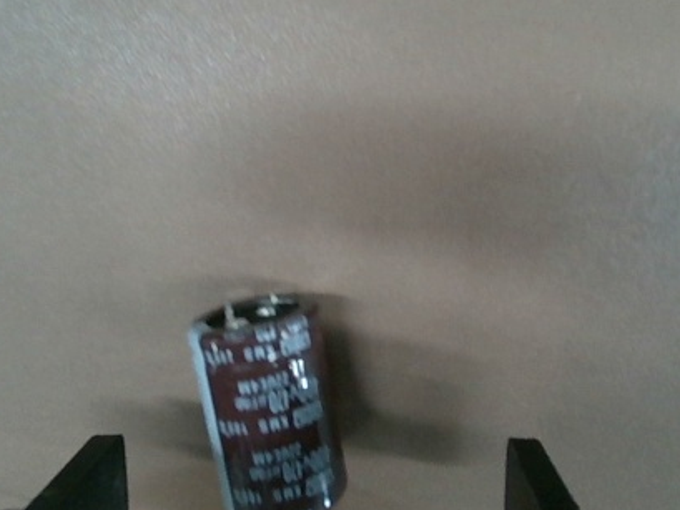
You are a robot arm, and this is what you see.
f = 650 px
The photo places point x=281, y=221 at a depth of 158mm.
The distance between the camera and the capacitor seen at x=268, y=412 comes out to 138mm.
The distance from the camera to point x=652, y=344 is 158mm.
